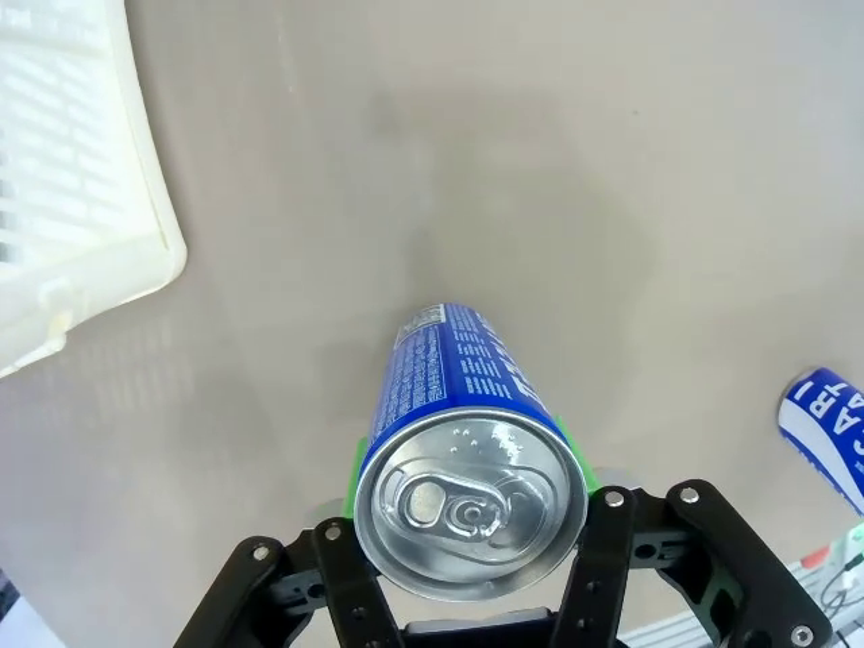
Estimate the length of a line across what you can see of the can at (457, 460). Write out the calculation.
Real size ≈ 4.9 cm
Opposite edges: (355, 528), (543, 403)
Size in the image = √((543 − 355)² + (528 − 403)²) = 226 px
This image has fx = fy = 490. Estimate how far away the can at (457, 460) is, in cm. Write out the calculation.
Depth = focal length × real size / size in the image = 490 × 4.9 / 226 = 10.6 cm
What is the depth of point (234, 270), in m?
0.22
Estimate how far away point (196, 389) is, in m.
0.24
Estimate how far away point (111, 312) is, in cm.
22.4
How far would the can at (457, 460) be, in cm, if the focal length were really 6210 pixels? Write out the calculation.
Depth = focal length × real size / size in the image = 6210 × 4.9 / 226 = 134.6 cm
